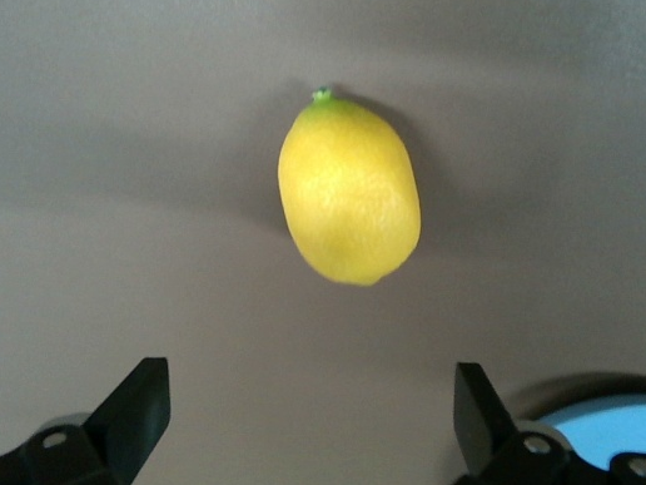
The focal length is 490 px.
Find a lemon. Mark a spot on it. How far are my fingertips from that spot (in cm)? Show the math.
Where the fingertips would meet: pixel (312, 385), depth ≈ 16.4 cm
Lemon: pixel (346, 177), depth ≈ 20.3 cm
Forward = object depth - fingertip depth = 20.3 - 16.4 = 3.9 cm
Right of the fingertips ≈ 1.2 cm
Down from the fingertips ≈ -7.3 cm
Straight-line distance = sqrt(forward^2 + right^2 + down^2) = sqrt(3.9^2 + 1.2^2 + (-7.3)^2) = 8.4 cm
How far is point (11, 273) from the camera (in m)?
0.294
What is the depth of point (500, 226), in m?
0.269
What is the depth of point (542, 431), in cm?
11.2
